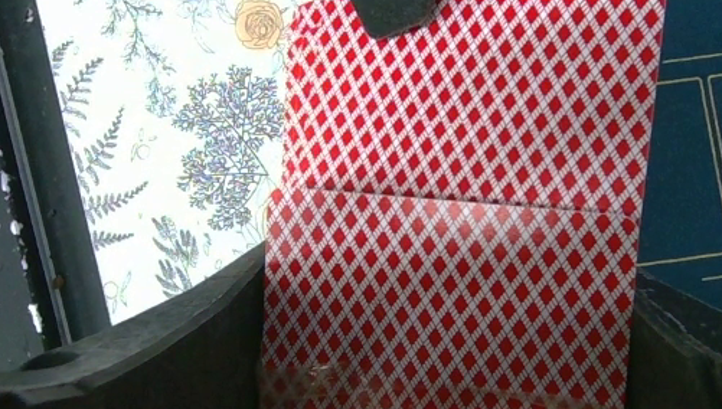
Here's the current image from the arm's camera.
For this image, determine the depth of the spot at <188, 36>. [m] The depth is 0.340 m.
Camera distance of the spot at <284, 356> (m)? Looks like 0.113 m.
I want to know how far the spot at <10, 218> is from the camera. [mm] 351 mm or so.
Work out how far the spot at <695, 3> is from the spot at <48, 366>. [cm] It comes to 32.0 cm.
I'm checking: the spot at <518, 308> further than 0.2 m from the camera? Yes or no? no
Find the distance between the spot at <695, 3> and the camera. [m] Maybe 0.292 m.
